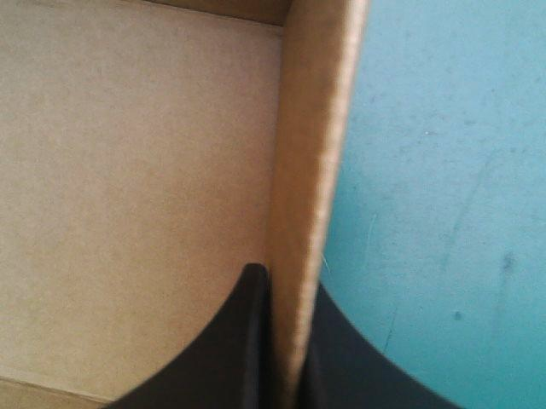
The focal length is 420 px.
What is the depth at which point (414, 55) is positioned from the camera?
0.23m

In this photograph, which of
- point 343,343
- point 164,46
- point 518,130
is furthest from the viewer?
point 518,130

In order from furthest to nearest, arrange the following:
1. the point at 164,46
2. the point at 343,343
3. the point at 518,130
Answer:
the point at 518,130 → the point at 164,46 → the point at 343,343

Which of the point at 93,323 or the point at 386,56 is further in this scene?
the point at 386,56

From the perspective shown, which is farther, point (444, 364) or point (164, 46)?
point (444, 364)

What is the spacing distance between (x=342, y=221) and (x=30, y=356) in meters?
0.16

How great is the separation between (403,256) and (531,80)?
0.11 metres

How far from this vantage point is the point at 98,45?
17.2 centimetres

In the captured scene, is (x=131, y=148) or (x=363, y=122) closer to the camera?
(x=131, y=148)

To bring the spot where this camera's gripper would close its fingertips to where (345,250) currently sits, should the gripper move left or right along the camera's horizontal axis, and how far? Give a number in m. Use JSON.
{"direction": "right", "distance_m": 0.039}

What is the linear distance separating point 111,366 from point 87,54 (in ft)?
0.44

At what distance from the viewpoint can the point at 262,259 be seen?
0.18m

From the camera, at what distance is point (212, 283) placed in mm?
182

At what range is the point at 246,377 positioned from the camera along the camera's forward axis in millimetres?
68

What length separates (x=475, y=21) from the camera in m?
0.22

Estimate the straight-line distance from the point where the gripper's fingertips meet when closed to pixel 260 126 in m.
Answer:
0.08

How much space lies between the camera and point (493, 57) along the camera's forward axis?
22.2 centimetres

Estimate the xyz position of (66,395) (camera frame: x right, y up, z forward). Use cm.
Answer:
(-9.3, -9.5, 19.1)

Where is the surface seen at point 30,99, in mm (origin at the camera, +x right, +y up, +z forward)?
(-100, 36, 177)

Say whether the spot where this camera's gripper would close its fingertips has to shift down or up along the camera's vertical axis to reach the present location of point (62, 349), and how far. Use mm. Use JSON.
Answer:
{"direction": "down", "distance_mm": 41}

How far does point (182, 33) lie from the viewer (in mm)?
170

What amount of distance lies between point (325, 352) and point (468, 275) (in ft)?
0.59

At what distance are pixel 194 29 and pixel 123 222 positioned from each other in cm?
8.6

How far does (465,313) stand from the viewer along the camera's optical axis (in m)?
0.23

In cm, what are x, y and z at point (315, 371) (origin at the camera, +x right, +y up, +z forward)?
(0.7, -3.1, 7.1)

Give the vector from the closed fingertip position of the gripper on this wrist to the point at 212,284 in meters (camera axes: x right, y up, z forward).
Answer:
(-0.027, -0.011, 0.059)

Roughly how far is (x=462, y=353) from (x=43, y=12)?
26.1cm
